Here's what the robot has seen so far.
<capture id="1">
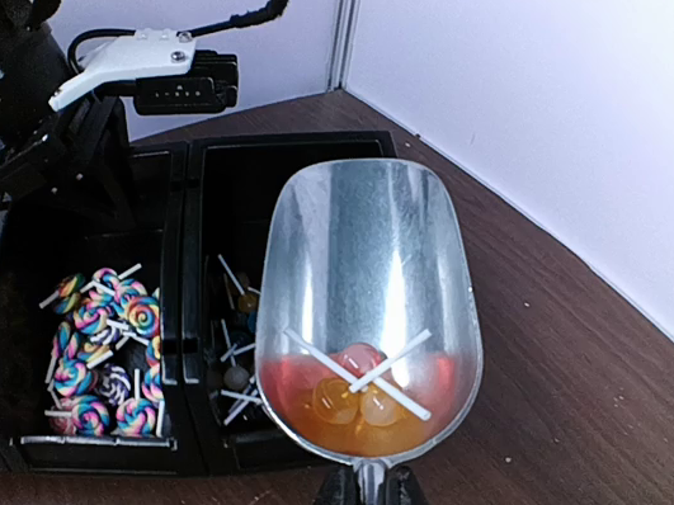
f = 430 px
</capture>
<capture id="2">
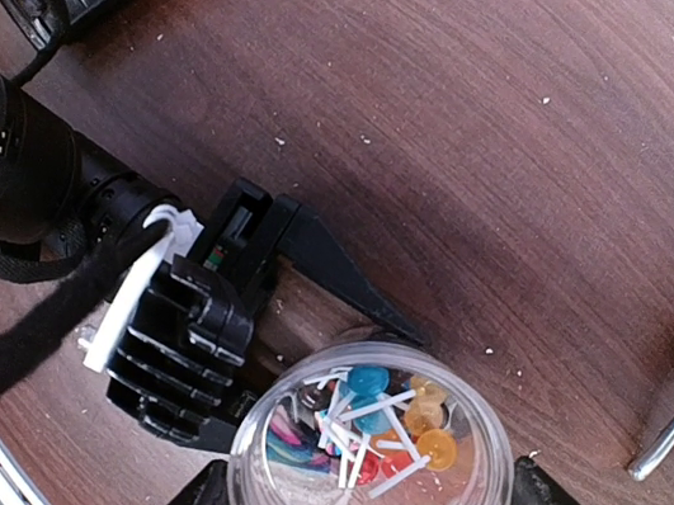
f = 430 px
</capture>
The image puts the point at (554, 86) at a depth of 22.8 cm.
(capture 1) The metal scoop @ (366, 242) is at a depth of 13.9 cm.
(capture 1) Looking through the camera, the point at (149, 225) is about 27.9 cm away.
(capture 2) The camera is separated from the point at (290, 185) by 23.0 cm.
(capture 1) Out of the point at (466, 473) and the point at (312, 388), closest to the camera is the point at (312, 388).
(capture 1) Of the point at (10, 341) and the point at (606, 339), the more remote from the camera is the point at (606, 339).
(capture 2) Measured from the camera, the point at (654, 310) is 20.7 cm away.
